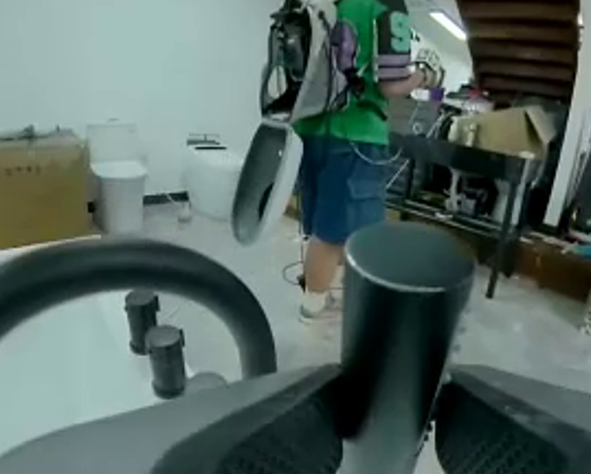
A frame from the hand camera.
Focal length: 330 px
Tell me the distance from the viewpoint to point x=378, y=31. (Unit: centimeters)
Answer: That's 87.3 centimeters.
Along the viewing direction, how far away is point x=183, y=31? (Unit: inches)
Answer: About 98.4 inches from the camera.
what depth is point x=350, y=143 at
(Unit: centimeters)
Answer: 105.8 centimeters, roughly.
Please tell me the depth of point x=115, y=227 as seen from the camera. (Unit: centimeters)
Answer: 223.6 centimeters, roughly.
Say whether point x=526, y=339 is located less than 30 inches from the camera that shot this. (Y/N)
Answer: N
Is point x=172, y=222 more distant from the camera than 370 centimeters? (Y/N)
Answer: N
